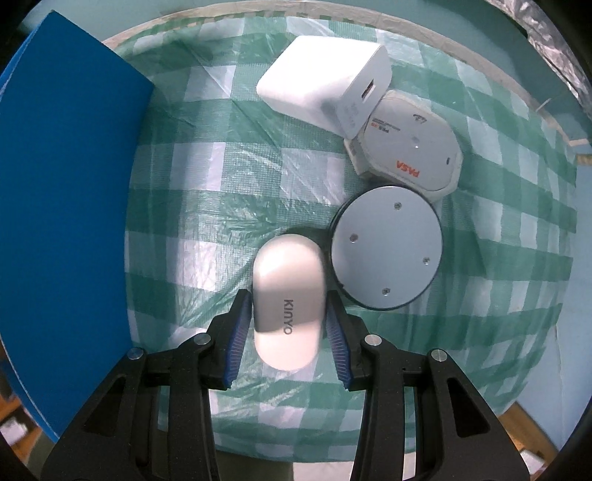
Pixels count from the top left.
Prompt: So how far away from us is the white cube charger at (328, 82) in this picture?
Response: Approximately 7.5 cm

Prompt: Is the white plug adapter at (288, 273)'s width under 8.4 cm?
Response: Yes

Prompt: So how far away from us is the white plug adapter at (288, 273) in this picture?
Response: Approximately 10.3 cm

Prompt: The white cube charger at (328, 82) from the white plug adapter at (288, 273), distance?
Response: Approximately 8.5 cm

